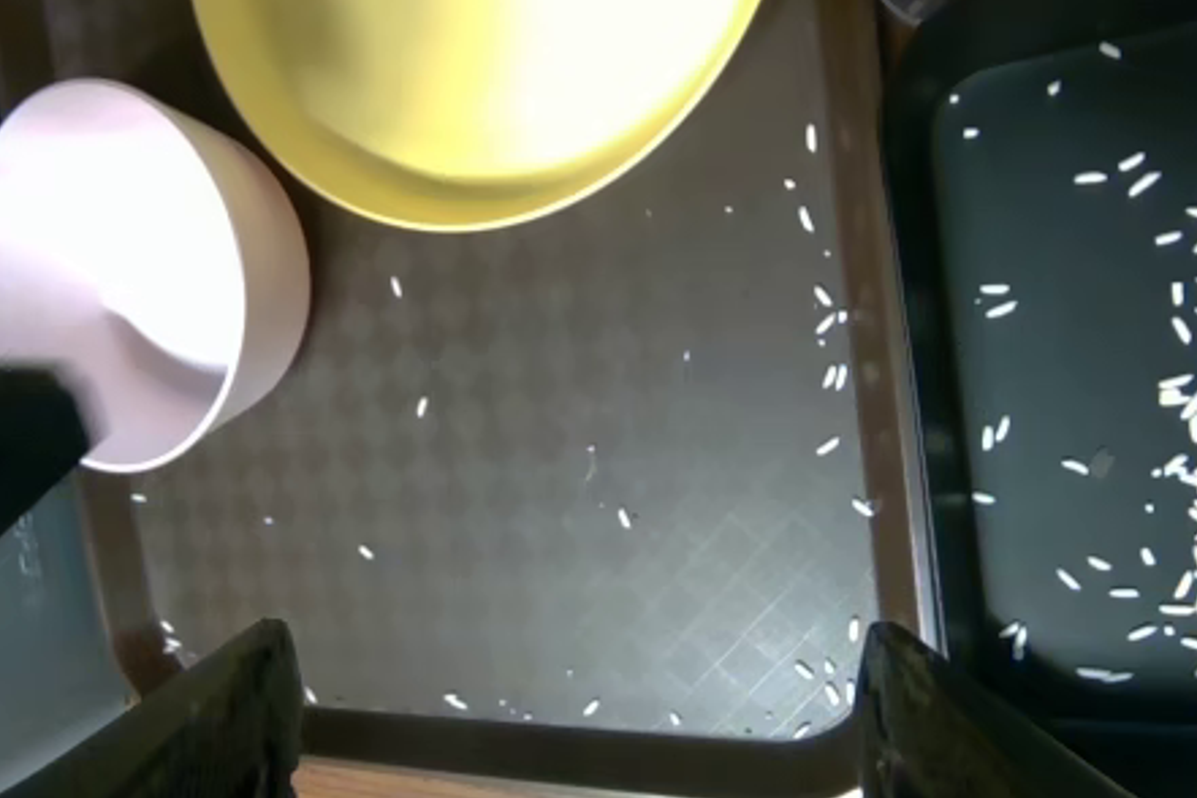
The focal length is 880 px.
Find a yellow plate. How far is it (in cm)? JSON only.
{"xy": [476, 39], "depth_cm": 25.6}
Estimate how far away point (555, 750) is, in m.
0.279
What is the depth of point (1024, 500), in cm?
22.0
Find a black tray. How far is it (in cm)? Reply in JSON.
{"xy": [1059, 365], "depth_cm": 21.2}
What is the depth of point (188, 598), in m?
0.335
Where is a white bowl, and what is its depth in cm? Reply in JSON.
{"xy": [137, 261], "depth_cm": 31.5}
